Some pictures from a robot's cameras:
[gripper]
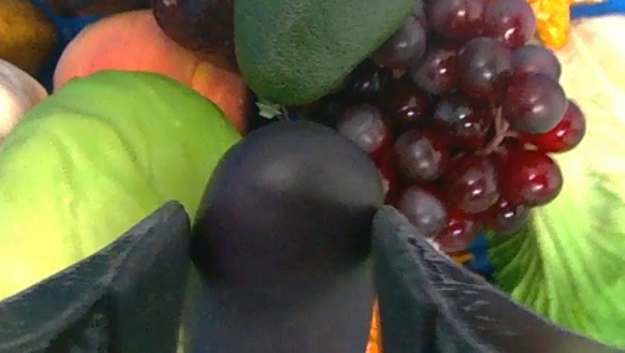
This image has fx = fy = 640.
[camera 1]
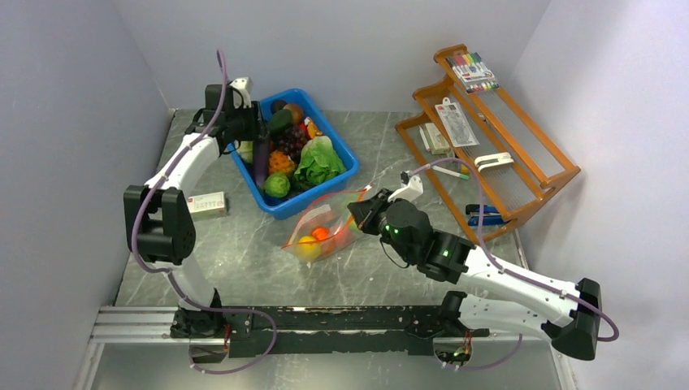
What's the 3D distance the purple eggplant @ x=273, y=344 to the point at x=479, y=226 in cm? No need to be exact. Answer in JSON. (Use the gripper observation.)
{"value_cm": 14}
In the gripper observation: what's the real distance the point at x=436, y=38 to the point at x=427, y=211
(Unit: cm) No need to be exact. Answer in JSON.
{"value_cm": 6}
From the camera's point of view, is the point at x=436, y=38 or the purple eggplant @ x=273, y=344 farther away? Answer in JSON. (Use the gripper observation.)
{"value": "point at x=436, y=38"}
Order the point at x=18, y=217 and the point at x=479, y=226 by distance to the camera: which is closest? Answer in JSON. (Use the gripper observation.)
{"value": "point at x=18, y=217"}
